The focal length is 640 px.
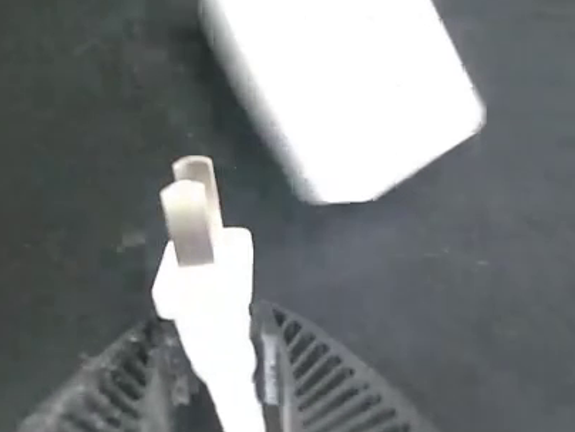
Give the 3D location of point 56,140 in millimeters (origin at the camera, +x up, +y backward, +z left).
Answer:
(15, -125, 45)

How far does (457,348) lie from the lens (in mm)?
146

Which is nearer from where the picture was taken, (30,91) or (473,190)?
(30,91)

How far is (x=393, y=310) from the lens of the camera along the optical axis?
142 mm

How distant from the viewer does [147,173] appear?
12.9 cm

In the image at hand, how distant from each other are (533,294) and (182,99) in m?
0.089

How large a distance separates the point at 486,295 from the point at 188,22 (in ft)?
0.285

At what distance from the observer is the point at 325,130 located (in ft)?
0.379

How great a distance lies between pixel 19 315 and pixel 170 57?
5.9cm

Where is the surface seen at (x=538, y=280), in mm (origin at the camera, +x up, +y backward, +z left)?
(-15, -148, -57)

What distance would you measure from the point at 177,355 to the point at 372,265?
48 millimetres

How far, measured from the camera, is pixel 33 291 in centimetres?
12.6

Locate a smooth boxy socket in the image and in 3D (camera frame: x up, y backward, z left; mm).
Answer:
[338, 76], at (25, -115, -9)

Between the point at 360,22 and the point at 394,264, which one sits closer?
the point at 360,22

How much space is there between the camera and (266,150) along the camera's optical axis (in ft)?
0.434

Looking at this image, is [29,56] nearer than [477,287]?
Yes

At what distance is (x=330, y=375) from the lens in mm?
105

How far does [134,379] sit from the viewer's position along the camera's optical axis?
4.07 inches
